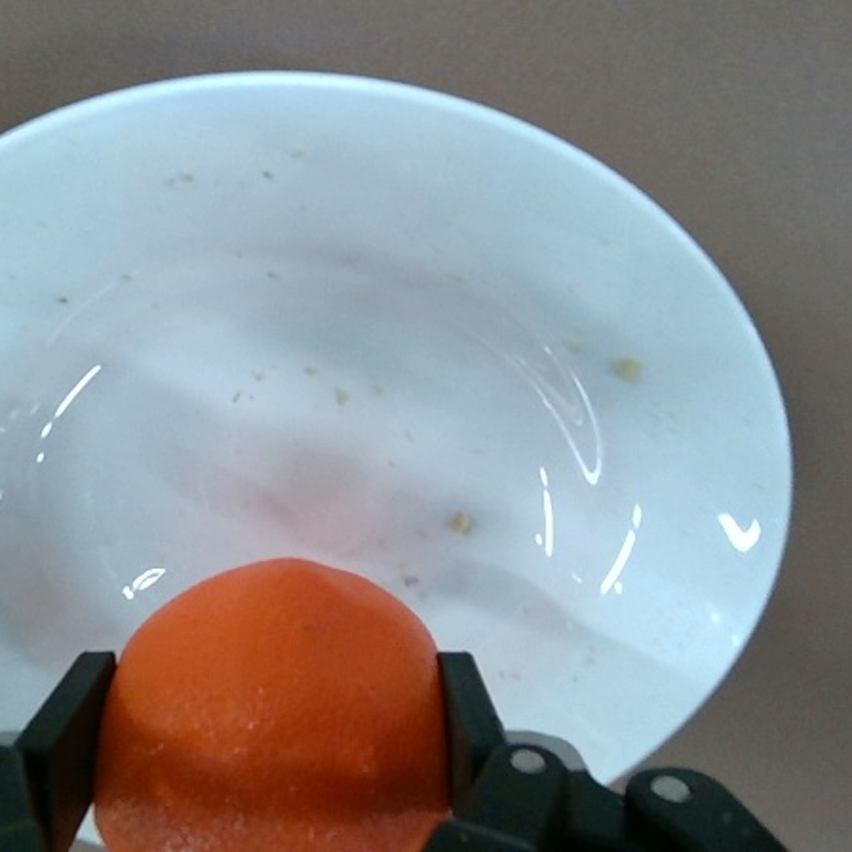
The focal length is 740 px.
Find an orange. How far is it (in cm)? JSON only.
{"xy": [274, 704], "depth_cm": 12.3}
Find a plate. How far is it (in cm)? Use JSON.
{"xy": [208, 324], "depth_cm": 17.1}
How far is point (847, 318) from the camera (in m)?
0.175
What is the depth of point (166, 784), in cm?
12.0
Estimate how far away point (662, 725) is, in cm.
19.4
